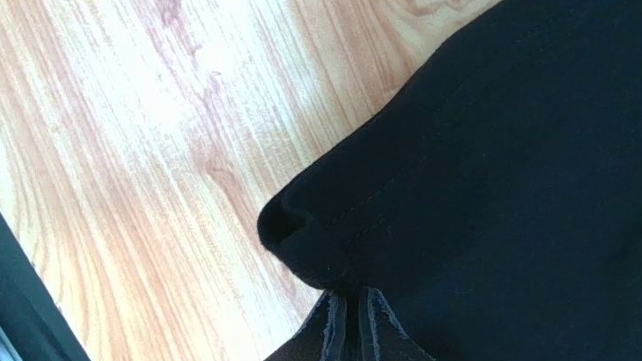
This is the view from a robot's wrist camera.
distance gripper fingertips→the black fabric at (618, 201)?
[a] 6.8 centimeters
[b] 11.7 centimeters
b
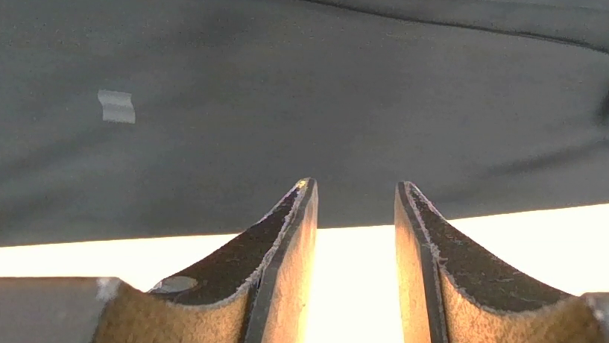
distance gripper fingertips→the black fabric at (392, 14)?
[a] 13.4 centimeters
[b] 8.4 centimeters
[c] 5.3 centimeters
a
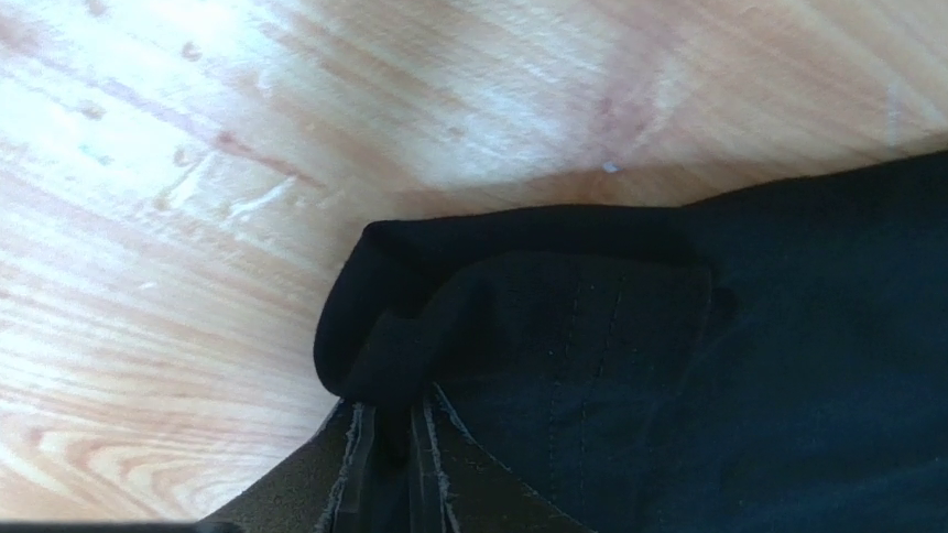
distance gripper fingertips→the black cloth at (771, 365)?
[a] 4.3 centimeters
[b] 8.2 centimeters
b
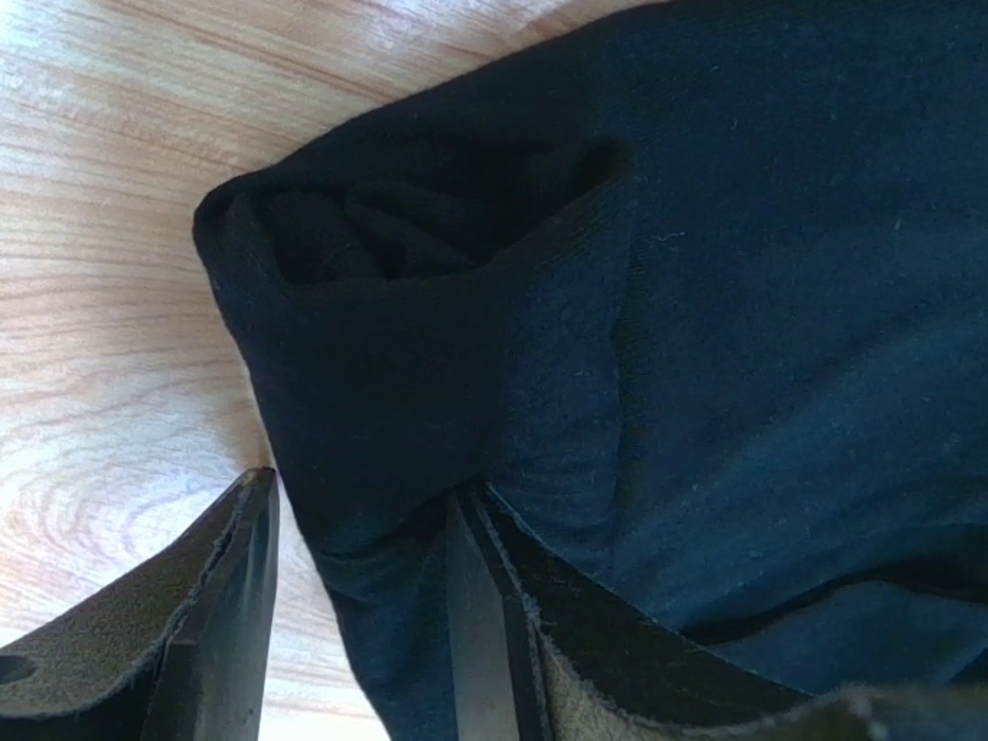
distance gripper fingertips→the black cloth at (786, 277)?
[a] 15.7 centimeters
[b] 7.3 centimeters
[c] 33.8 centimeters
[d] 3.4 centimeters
b
